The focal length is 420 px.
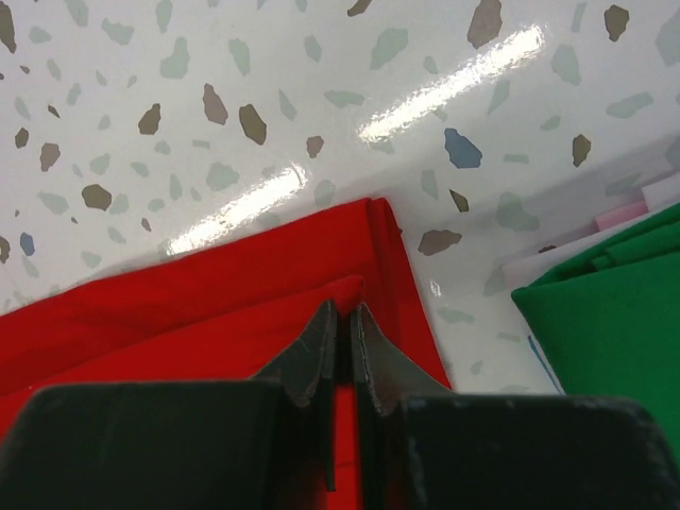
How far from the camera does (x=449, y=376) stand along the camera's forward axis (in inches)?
8.76

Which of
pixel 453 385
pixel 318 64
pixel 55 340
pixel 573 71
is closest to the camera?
pixel 573 71

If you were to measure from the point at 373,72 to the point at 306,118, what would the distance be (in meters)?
0.038

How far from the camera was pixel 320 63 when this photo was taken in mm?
194

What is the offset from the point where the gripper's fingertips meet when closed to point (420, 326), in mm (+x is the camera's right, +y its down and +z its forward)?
(38, 15, 65)

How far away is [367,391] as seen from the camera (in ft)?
0.239

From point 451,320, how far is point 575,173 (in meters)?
0.089

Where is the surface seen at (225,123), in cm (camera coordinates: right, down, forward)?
(-6.3, -7.1, 21.4)

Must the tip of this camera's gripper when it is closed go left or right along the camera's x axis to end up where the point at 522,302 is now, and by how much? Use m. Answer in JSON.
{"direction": "right", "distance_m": 0.062}

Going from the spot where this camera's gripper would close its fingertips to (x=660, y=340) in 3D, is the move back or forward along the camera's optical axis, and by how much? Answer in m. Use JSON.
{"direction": "back", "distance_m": 0.026}

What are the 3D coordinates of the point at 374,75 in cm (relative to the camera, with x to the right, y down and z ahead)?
(1.2, -8.5, 19.0)

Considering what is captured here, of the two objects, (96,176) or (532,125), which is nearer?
(532,125)

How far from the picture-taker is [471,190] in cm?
19.3

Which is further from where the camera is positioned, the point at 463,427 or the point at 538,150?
the point at 538,150

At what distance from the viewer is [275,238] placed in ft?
0.725

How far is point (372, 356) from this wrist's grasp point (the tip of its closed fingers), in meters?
0.057

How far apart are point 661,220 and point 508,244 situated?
6.3cm

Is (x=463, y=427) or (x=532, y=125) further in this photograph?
(x=532, y=125)

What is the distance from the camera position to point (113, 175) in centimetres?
24.0

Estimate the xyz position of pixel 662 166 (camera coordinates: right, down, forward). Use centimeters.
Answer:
(13.0, -4.0, 17.2)

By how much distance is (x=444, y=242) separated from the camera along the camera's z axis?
8.00 inches

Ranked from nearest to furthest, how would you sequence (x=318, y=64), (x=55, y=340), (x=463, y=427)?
1. (x=463, y=427)
2. (x=318, y=64)
3. (x=55, y=340)

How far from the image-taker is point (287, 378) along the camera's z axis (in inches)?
3.15

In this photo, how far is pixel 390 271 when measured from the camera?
0.209 metres

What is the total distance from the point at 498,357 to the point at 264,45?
0.193 m

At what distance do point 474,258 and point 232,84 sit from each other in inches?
5.80

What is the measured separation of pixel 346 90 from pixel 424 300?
0.357 feet
